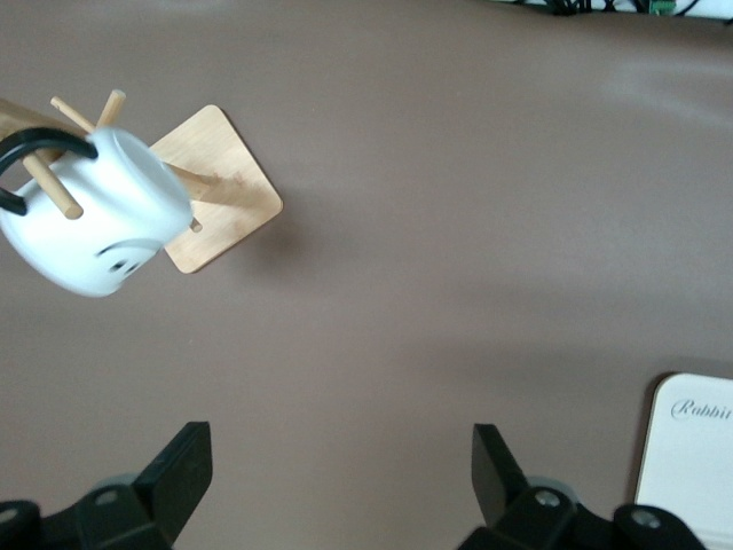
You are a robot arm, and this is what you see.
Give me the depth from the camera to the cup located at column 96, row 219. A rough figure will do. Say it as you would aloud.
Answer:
Two hundred seventy-five millimetres
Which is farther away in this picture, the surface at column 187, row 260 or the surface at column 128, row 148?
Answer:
The surface at column 187, row 260
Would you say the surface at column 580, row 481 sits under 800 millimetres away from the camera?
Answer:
Yes
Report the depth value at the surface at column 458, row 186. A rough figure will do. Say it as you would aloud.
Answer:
Five hundred sixty-two millimetres
